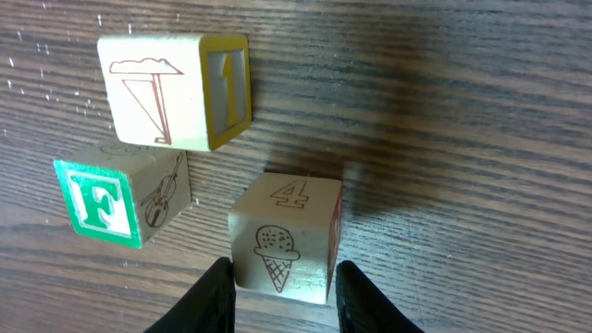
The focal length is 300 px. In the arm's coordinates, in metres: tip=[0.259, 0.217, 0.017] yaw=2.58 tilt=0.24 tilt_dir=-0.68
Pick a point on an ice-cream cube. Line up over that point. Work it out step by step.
Ice-cream cube: at (281, 227)
Going straight down, the gripper lands at: (292, 275)
Gap right in the image ~ -0.002 m
Gap up in the image ~ 0.020 m
Image right, in the arm's axes = (cos(yaw), sin(yaw)) = (cos(2.58), sin(2.58)) = (-0.846, 0.533)
Image up, in the arm's axes = (-sin(yaw), cos(yaw)) = (-0.533, -0.846)
Move = gap right * image right + gap up * image up = -0.002 * (-0.846, 0.533) + 0.020 * (-0.533, -0.846) = (-0.009, -0.018) m
Goal = tip + move = (0.259, 0.217) + (-0.009, -0.018) = (0.250, 0.199) m
Length of the move = sqrt((-0.009)**2 + (-0.018)**2) = 0.02012 m
Lined up before the move (within 0.02 m)? 0.02012 >= 0.02, so no
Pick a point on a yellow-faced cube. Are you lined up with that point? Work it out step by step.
Yellow-faced cube: at (171, 88)
Going straight down, the gripper lands at: (292, 275)
Gap right in the image ~ -0.031 m
Gap up in the image ~ 0.057 m
Image right, in the arm's axes = (cos(yaw), sin(yaw)) = (cos(2.58), sin(2.58)) = (-0.846, 0.533)
Image up, in the arm's axes = (-sin(yaw), cos(yaw)) = (-0.533, -0.846)
Move = gap right * image right + gap up * image up = -0.031 * (-0.846, 0.533) + 0.057 * (-0.533, -0.846) = (-0.004, -0.065) m
Goal = tip + move = (0.259, 0.217) + (-0.004, -0.065) = (0.255, 0.152) m
Length of the move = sqrt((-0.004)**2 + (-0.065)**2) = 0.065 m
Lined up (within 0.02 m)? 0.065 >= 0.02, so no
